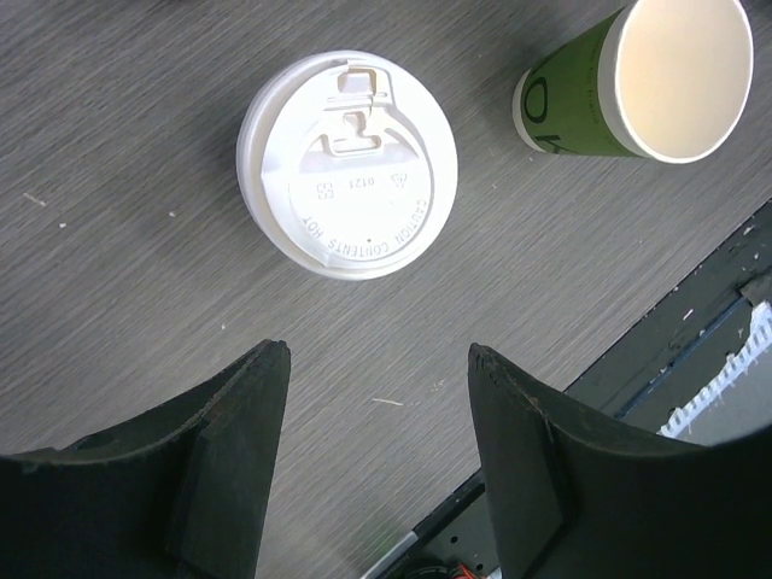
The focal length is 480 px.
> would the white lid at column 346, row 159 be more than 20 cm across
no
> What's the z-distance of the green paper cup at column 653, row 85 from the camera (centimetres)? Roughly is fine.
22
